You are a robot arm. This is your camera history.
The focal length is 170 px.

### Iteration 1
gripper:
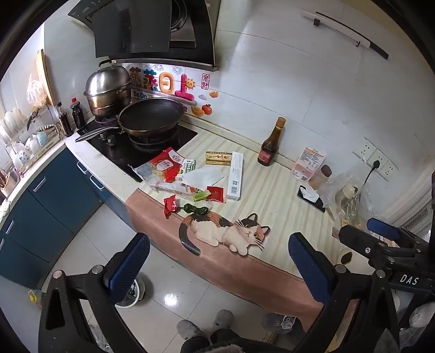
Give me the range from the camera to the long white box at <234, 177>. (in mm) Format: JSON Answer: {"estimate_mm": 614}
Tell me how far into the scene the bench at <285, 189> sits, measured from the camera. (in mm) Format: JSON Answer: {"estimate_mm": 664}
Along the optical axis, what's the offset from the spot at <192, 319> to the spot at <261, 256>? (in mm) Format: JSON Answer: {"estimate_mm": -381}
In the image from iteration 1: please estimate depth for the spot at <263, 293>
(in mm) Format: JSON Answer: {"estimate_mm": 441}
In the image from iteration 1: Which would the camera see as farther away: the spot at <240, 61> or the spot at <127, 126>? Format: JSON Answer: {"estimate": "spot at <127, 126>"}

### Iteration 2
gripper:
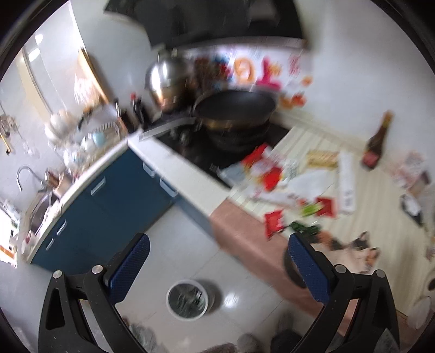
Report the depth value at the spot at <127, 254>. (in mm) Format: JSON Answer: {"estimate_mm": 82}
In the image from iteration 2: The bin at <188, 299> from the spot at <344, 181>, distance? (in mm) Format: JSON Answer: {"estimate_mm": 1031}
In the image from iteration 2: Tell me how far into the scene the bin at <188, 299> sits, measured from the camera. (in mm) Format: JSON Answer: {"estimate_mm": 847}
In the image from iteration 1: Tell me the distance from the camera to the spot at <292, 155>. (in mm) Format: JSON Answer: {"estimate_mm": 704}
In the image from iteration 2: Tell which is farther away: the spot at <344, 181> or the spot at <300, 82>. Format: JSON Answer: {"estimate": "spot at <300, 82>"}
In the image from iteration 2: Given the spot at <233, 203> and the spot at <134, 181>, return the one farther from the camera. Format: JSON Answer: {"estimate": "spot at <134, 181>"}
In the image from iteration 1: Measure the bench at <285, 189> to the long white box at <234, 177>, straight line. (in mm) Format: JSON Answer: {"estimate_mm": 238}
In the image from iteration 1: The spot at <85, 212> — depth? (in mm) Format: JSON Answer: {"estimate_mm": 1076}
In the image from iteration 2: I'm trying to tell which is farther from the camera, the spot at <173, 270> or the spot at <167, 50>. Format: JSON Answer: {"estimate": "spot at <173, 270>"}
